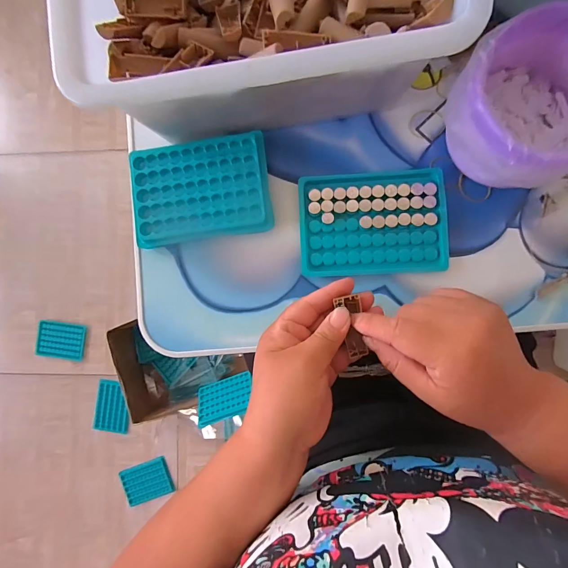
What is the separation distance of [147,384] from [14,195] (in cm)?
68.8

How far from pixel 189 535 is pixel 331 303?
7.71 inches

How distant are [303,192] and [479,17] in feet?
0.557

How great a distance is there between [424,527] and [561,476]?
11.5 cm

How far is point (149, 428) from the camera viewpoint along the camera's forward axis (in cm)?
86.4

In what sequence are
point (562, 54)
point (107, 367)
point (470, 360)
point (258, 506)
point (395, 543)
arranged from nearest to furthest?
point (395, 543) < point (470, 360) < point (258, 506) < point (562, 54) < point (107, 367)

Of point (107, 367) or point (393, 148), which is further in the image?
point (107, 367)

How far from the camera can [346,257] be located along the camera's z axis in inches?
12.32

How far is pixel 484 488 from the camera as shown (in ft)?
0.676

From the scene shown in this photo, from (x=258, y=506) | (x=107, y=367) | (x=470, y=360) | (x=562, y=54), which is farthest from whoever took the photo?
(x=107, y=367)

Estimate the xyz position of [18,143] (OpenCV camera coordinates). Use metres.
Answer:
(-0.798, -0.423, 0.999)

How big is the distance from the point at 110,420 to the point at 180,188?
2.660 feet

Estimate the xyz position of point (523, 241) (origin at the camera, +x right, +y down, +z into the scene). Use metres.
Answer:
(0.218, -0.039, 0.304)

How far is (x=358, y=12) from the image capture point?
23.8 cm

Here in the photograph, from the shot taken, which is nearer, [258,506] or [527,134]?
[258,506]

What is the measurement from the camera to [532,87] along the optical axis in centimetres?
28.5

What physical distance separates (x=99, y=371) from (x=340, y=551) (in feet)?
2.952

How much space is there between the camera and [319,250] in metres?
0.315

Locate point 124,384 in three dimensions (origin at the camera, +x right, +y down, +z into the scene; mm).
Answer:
(-353, 224, 739)

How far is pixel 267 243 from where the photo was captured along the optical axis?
0.314m

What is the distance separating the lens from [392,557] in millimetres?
177

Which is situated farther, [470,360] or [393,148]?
[393,148]

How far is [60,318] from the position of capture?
2.998 ft
